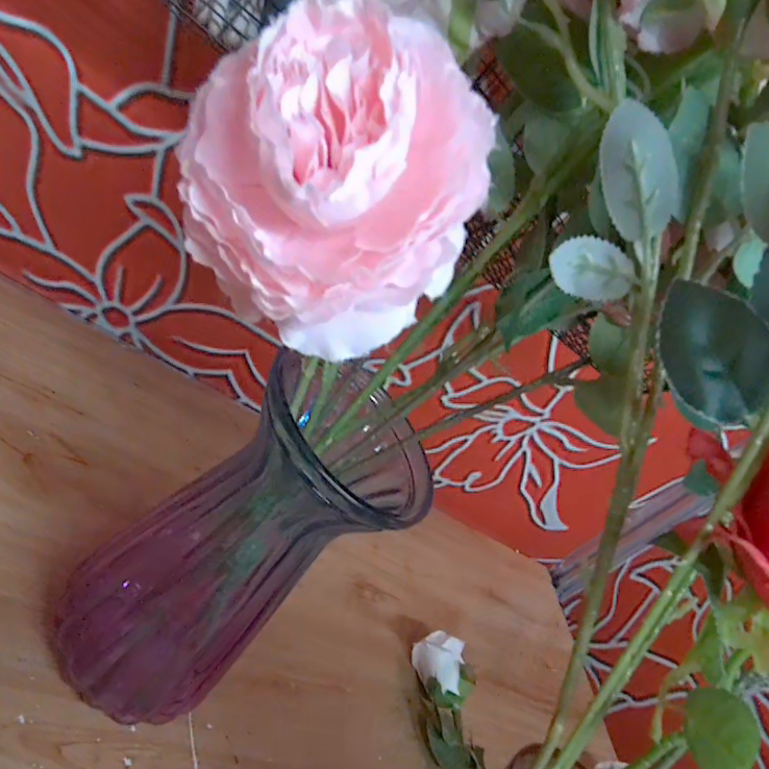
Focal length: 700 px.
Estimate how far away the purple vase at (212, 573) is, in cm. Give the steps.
Real span ~ 22.6 cm
Edges: (86, 700), (385, 401)
Span in the image = sqrt((385 - 86)**2 + (700 - 401)**2) = 423 px
Depth = focal length * real span / span in the image = 700 * 22.6 / 423 = 37.4 cm
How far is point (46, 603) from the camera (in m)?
0.422
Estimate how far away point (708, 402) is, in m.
0.207
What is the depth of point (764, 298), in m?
0.203
